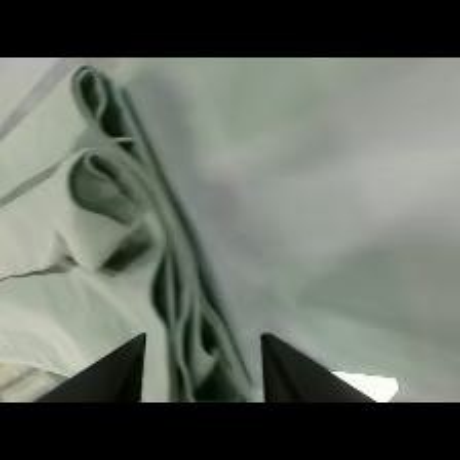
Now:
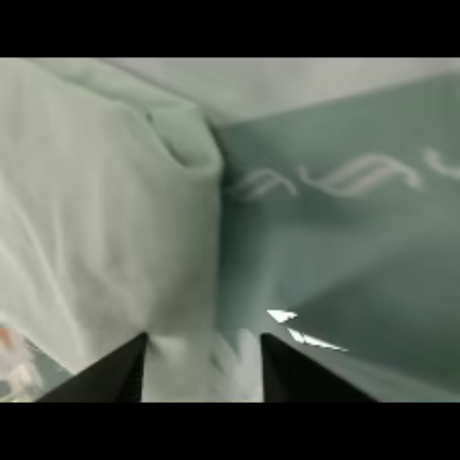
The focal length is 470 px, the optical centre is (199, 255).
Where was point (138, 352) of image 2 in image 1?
on the gripper
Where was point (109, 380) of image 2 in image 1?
on the gripper
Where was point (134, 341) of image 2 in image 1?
on the gripper
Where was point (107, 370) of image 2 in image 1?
on the gripper
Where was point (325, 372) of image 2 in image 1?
on the gripper
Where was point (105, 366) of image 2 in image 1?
on the gripper
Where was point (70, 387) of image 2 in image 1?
on the gripper
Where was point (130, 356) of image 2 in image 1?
on the gripper
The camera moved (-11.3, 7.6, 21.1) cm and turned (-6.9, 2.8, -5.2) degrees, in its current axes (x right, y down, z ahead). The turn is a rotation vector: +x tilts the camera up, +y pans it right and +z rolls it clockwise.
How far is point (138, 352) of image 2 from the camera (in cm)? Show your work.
In image 1: it moves with the camera, so can't triangulate
Depth ≈ 17.3 cm
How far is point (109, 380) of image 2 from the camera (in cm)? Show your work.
In image 1: it moves with the camera, so can't triangulate
Depth ≈ 14.5 cm
